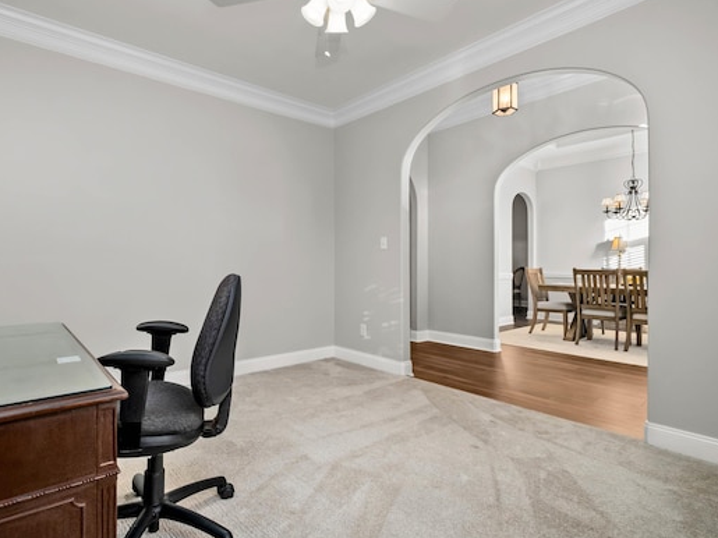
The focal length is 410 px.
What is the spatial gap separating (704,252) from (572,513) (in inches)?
60.9

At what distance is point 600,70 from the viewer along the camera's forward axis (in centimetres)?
269

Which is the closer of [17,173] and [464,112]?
[17,173]

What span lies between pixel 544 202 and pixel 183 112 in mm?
6962

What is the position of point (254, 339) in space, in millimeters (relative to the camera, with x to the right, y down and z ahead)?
(-999, 663, 3854)

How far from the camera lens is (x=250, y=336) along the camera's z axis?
382 centimetres

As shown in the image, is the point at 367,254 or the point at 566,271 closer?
the point at 367,254

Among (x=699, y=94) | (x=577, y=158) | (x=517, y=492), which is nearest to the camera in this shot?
(x=517, y=492)

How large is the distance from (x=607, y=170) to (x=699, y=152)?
585cm

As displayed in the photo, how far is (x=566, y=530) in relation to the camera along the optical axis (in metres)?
1.72

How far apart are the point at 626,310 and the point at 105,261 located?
5485 mm

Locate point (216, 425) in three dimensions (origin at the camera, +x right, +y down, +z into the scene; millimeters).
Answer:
(-550, 601, 1563)

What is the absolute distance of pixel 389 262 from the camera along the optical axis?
3.98 m

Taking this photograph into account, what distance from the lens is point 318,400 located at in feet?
10.2

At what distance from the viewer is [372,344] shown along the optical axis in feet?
13.6

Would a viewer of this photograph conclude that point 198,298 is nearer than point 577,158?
Yes

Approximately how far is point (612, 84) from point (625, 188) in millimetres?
3713

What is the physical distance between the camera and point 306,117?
426 cm

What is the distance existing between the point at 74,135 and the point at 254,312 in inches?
79.6

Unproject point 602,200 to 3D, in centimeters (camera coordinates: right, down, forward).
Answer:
(413, -119, 743)

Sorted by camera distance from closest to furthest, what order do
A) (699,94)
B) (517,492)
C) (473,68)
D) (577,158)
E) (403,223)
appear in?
(517,492), (699,94), (473,68), (403,223), (577,158)

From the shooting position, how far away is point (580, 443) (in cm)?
251

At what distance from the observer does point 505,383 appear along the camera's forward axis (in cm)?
367
